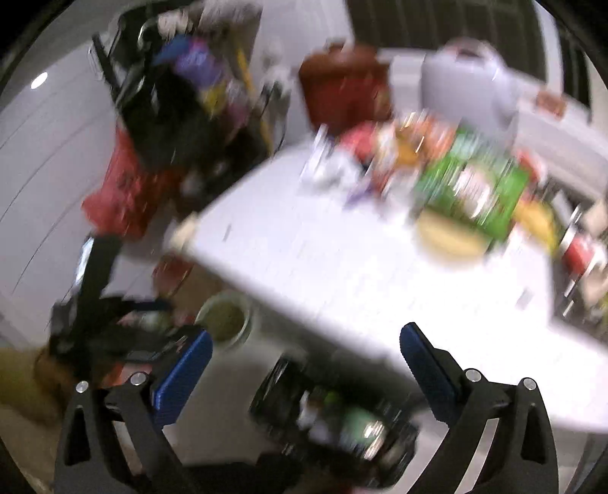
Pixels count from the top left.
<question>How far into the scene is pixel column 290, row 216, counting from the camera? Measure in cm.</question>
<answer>31.4 cm.</answer>
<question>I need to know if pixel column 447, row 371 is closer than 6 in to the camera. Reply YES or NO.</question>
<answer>YES.</answer>
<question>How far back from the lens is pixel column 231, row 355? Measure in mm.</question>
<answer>1031 mm.</answer>
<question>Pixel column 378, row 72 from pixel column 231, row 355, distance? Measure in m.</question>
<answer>1.197 m.</answer>
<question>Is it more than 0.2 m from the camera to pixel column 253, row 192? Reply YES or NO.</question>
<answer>YES.</answer>
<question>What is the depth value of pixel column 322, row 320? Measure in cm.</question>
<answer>20.4 cm.</answer>
